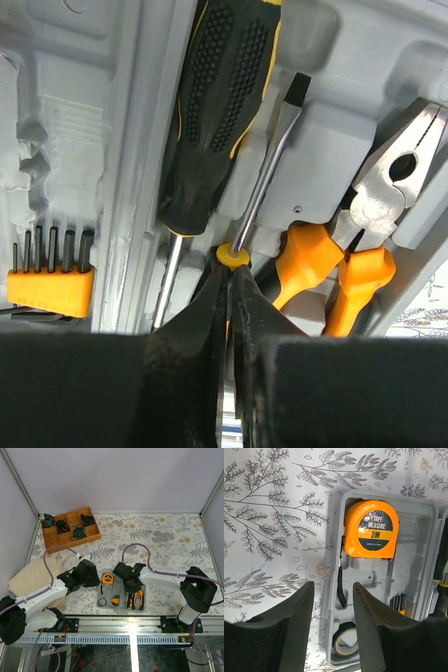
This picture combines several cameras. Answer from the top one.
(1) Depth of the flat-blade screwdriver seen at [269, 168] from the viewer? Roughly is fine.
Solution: 0.12 metres
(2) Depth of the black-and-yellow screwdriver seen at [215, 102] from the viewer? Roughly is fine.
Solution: 0.11 metres
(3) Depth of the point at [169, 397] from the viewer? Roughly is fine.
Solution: 0.04 metres
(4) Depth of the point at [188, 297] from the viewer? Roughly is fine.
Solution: 0.16 metres
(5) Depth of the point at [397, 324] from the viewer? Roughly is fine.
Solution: 0.19 metres
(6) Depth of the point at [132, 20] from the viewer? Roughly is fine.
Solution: 0.10 metres
